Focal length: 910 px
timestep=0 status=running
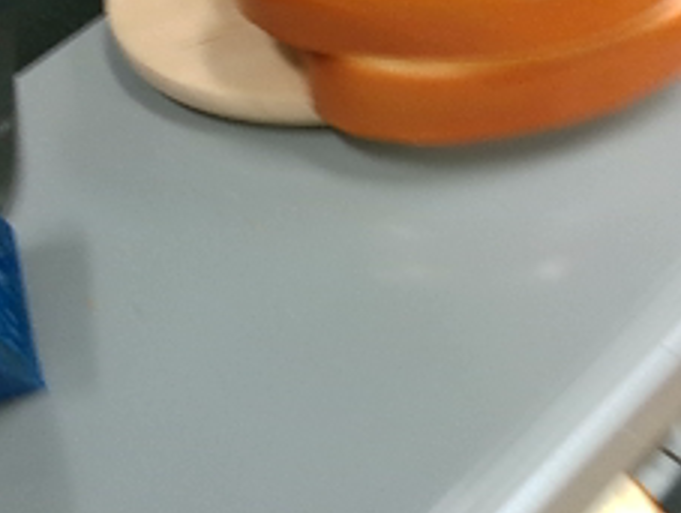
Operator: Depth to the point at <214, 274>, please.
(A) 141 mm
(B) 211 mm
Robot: B
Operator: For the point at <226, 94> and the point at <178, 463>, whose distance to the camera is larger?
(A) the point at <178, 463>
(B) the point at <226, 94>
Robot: B
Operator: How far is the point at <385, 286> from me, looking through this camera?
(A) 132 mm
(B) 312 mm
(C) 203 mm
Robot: C
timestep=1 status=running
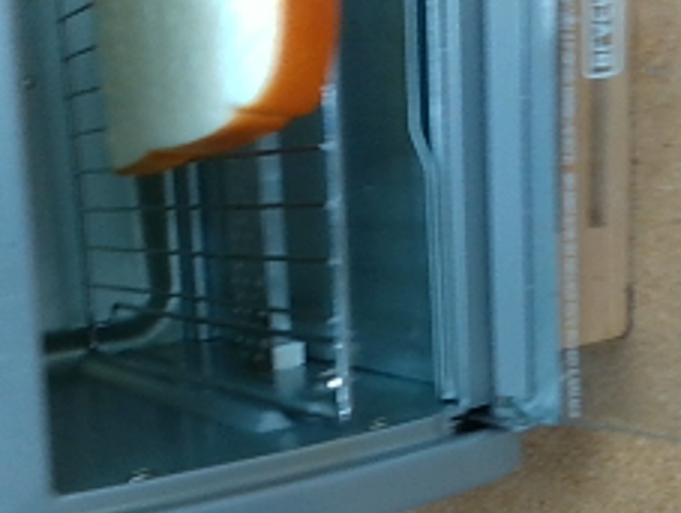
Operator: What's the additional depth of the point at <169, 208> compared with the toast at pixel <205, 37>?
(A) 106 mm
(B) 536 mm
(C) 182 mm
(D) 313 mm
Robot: C
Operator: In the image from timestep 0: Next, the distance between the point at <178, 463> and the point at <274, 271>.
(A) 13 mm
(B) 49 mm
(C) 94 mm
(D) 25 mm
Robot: B
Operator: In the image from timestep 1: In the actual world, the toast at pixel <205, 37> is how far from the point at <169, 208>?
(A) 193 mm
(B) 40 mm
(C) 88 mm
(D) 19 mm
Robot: A
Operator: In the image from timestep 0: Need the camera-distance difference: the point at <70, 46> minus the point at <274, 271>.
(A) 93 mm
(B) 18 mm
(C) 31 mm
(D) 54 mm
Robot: D
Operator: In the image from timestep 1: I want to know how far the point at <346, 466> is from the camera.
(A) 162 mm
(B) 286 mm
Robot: B
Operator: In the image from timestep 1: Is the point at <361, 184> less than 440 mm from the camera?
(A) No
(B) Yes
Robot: B
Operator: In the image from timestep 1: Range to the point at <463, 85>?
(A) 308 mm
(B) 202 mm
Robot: A
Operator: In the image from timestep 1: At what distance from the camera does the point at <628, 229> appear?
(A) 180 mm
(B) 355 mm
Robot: B
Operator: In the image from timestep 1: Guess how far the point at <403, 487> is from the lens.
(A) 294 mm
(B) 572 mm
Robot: A
